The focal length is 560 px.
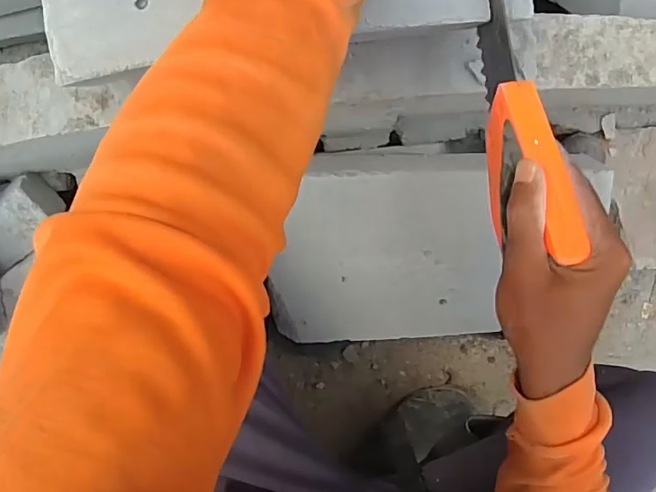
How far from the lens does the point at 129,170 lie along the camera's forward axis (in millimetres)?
184

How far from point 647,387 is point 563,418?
20.9cm

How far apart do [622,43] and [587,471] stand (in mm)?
386

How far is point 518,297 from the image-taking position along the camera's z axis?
300mm

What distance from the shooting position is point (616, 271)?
280 mm

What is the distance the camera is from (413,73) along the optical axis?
448mm

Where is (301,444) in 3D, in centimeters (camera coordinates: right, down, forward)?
(-2.6, 18.8, 50.2)

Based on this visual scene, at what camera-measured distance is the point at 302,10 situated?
0.227 m

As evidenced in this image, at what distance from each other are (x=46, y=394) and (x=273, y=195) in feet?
0.391

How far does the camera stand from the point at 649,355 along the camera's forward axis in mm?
758

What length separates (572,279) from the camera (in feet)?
0.934

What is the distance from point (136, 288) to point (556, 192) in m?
0.235

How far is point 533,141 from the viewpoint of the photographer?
0.306 meters

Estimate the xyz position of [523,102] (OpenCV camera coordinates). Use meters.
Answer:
(0.118, -0.086, 0.312)

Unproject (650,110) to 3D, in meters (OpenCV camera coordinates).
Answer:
(0.446, -0.183, 0.656)

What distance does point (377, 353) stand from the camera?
73.6 cm
